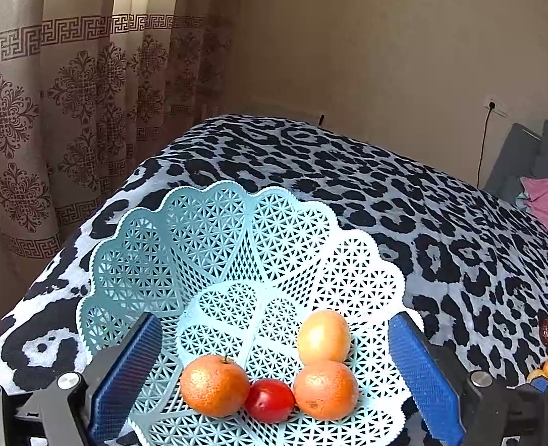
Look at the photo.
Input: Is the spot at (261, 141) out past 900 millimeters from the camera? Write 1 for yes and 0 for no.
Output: 0
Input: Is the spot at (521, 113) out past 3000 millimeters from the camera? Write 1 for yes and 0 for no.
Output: 0
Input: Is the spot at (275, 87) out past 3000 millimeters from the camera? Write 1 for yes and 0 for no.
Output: 0
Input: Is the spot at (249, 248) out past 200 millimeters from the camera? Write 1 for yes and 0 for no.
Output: 1
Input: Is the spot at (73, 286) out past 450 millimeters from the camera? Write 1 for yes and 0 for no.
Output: 0
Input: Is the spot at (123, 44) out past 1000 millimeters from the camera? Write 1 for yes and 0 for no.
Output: 0
